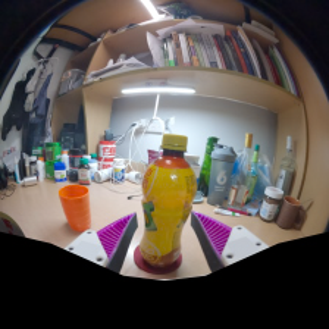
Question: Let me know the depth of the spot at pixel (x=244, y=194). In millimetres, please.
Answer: Around 386 mm

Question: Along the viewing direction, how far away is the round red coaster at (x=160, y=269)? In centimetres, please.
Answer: Around 15.8 cm

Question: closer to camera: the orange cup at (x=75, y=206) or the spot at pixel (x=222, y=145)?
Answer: The orange cup at (x=75, y=206)

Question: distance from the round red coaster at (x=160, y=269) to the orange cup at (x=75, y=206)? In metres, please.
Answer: Around 0.193 m

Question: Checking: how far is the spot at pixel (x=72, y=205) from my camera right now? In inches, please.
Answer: Around 7.3 in

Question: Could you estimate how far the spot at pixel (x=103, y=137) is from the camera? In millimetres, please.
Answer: Around 712 mm

